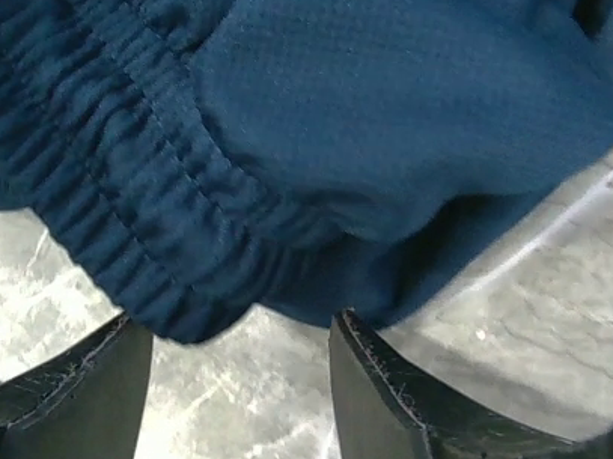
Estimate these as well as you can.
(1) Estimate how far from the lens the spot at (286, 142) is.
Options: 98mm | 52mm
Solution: 98mm
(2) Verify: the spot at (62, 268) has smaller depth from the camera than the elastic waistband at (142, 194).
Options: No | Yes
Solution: No
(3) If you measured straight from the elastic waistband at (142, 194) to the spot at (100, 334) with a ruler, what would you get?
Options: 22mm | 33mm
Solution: 33mm
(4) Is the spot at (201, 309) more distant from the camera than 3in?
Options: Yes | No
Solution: Yes
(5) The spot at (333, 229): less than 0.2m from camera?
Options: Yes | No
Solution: Yes
